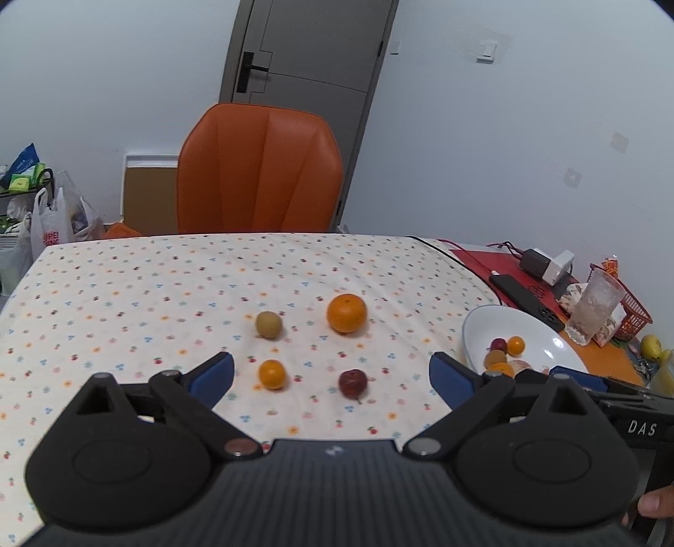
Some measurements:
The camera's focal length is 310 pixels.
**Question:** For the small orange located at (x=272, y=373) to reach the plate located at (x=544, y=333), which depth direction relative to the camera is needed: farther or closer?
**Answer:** farther

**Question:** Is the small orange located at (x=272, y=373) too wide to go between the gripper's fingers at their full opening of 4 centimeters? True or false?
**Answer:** false

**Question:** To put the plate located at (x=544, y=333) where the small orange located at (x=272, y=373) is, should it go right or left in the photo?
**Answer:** left

